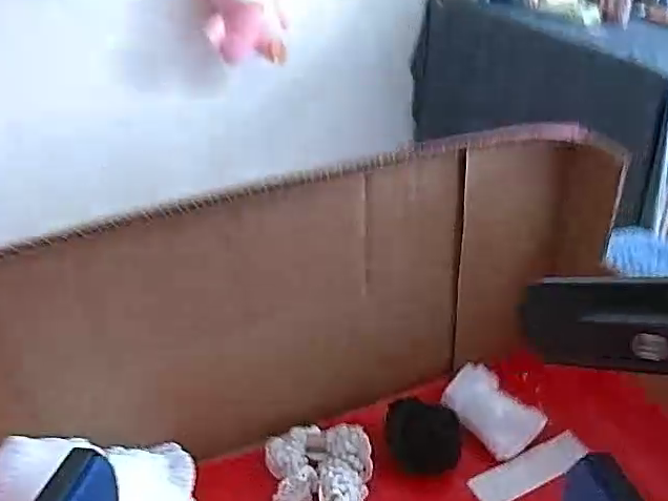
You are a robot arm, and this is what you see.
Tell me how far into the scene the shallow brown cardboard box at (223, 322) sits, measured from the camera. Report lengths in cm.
27.4 cm
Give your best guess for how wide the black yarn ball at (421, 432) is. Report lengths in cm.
3.6 cm
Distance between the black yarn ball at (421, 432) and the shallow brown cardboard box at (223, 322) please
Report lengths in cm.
10.6 cm
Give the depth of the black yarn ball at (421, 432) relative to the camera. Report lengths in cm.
29.8 cm
